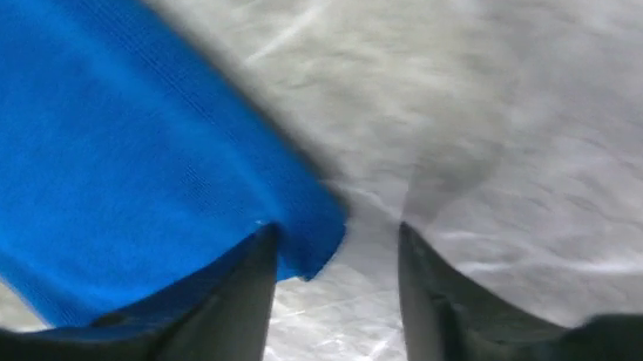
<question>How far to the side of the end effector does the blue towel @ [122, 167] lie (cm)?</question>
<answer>left by 7.0 cm</answer>
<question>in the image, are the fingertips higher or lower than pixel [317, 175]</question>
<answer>lower</answer>
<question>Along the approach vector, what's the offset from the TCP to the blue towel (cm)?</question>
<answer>1.8 cm</answer>
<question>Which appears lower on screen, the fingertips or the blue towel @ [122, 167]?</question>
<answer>the fingertips</answer>
